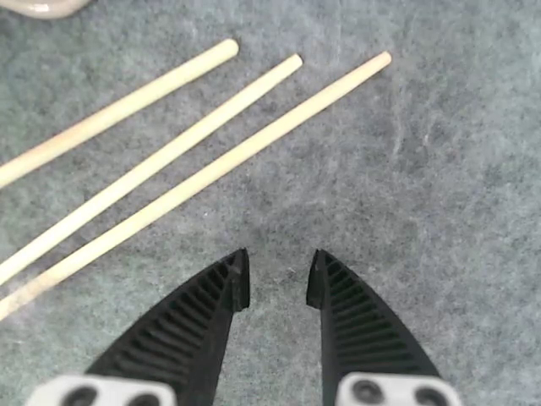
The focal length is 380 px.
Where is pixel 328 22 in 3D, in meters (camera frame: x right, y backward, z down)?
(0.021, -0.131, -0.060)

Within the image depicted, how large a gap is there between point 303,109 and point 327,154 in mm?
18

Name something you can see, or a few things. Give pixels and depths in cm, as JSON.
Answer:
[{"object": "worktop", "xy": [439, 127], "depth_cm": 14.0}]

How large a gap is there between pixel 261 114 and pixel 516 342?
0.14 metres

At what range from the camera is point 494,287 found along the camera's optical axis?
0.15m

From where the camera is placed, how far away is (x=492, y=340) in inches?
6.03

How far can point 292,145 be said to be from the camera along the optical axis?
13.7cm

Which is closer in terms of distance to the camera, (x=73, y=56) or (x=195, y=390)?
(x=195, y=390)

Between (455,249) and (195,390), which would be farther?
(455,249)

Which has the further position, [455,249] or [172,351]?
[455,249]

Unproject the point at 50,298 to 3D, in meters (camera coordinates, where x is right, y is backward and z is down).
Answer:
(-0.076, -0.136, 0.035)

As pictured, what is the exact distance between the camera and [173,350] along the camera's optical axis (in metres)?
0.09

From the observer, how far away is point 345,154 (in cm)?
13.8

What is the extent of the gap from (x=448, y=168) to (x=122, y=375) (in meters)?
0.12

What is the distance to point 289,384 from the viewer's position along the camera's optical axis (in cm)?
14.8

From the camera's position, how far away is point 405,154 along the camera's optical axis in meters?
0.14

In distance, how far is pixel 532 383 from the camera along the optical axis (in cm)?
15.8

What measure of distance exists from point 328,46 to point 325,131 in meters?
0.03
